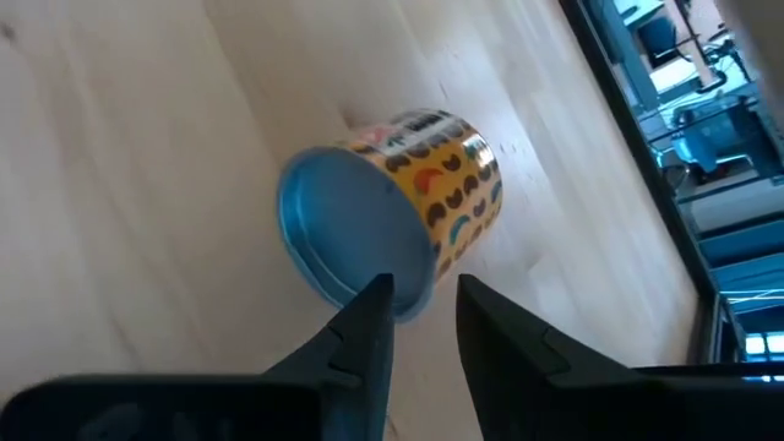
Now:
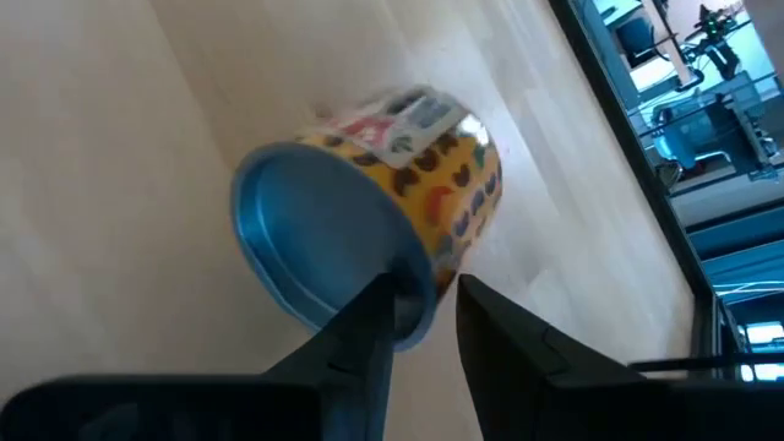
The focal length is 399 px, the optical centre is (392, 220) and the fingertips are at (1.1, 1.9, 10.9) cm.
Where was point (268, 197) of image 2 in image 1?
[307, 194]
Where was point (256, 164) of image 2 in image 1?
[298, 164]
